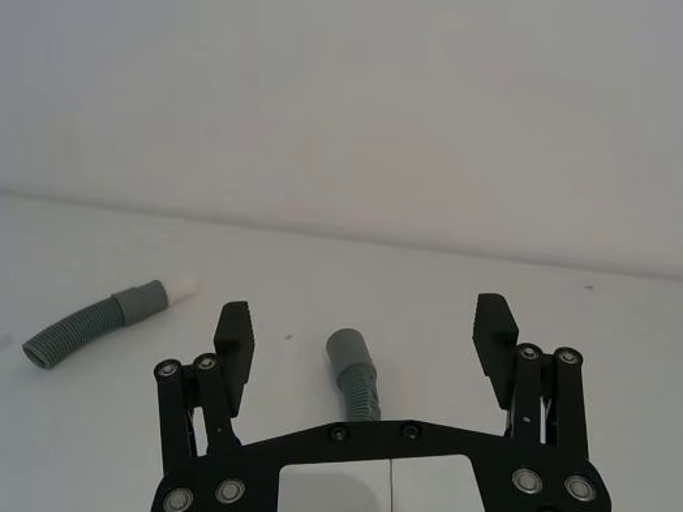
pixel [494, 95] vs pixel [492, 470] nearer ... pixel [492, 470]
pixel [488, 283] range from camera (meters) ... 0.443
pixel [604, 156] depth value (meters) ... 0.411
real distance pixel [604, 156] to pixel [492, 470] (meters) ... 0.373
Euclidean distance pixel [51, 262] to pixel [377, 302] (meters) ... 0.289
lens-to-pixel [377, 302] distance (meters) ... 0.418
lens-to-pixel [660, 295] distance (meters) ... 0.434
